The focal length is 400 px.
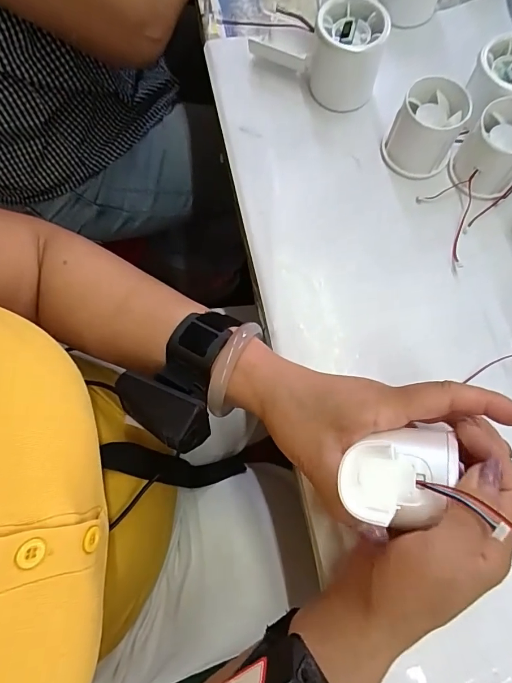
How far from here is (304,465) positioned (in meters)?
0.22

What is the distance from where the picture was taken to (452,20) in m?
0.40

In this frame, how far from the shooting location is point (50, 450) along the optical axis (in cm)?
20.4

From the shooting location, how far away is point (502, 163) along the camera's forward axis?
0.31 m

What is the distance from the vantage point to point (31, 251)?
28.8 cm

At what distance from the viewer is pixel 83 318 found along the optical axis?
0.29 m

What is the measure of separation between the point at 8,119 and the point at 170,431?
0.42 m

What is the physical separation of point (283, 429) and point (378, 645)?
0.393ft

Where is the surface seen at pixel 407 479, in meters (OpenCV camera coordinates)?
(0.082, 0.075, 0.206)

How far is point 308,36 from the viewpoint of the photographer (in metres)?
0.35

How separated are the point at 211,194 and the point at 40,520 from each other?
1.868ft

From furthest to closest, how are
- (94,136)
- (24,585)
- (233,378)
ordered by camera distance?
1. (94,136)
2. (233,378)
3. (24,585)

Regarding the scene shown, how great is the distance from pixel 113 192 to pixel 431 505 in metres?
0.55

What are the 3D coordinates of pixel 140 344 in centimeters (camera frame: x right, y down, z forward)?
(-8.1, 0.4, 28.8)

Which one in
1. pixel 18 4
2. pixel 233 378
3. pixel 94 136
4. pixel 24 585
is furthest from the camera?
pixel 94 136

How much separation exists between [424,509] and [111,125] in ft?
1.82

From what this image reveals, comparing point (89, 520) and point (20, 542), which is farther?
point (89, 520)

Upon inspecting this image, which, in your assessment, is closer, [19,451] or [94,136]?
[19,451]

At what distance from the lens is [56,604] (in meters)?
0.19

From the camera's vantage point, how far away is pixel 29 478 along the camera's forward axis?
0.19m

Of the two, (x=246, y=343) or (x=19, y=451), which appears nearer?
(x=19, y=451)

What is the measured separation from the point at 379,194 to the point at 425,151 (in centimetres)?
4.8

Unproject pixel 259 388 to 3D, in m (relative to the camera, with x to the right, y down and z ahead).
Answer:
(0.003, 0.030, 0.245)
